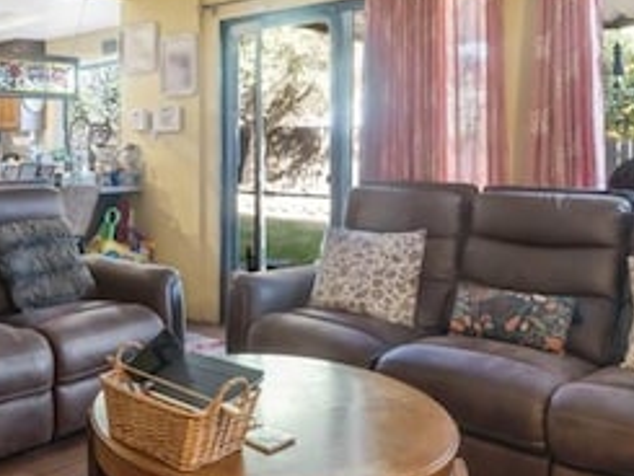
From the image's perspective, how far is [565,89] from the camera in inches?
138

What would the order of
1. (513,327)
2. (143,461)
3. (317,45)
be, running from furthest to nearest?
(317,45)
(513,327)
(143,461)

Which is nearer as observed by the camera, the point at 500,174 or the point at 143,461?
the point at 143,461

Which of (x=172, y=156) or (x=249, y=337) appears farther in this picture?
(x=172, y=156)

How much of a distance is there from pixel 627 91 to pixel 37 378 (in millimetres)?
3046

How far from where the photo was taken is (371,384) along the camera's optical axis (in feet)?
7.54

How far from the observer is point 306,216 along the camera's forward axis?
490 centimetres

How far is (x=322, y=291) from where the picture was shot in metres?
3.38

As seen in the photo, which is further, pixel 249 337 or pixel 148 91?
pixel 148 91

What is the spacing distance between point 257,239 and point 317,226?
1.50 ft

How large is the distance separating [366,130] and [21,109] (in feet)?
16.9

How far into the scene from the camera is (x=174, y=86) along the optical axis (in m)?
5.04

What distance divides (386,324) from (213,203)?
2189 mm

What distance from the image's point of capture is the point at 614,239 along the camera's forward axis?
307cm

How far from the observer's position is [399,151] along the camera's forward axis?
399cm

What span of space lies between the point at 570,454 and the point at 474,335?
0.65 metres

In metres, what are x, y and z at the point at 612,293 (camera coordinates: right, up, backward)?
(1.06, -0.18, -3.02)

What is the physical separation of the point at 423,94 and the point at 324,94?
2.99 ft

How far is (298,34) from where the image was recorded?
15.4 feet

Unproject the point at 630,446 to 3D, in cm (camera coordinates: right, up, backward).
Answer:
(86, -58, -239)

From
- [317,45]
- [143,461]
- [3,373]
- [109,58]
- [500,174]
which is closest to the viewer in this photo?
[143,461]

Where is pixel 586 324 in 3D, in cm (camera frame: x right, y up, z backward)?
(96, -30, -299)

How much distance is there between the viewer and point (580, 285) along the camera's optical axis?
3051mm
